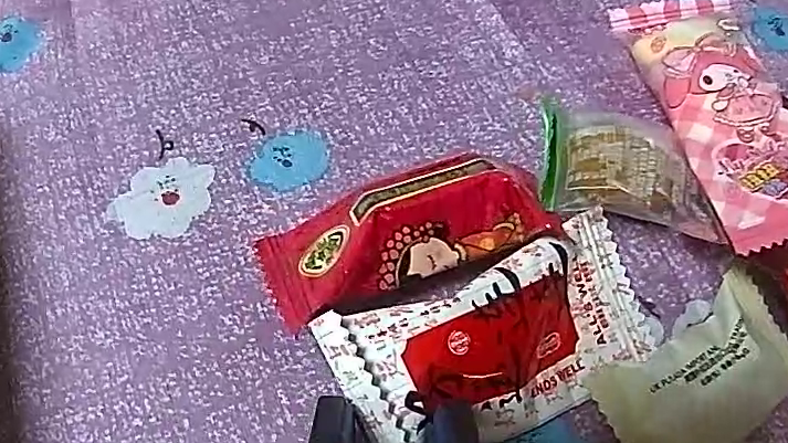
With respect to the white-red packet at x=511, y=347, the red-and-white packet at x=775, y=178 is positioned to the right in the frame.
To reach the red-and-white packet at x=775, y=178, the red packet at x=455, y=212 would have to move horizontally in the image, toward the right.
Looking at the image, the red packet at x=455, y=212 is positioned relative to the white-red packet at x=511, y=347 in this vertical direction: up.
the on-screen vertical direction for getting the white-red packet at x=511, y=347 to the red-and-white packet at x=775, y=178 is up
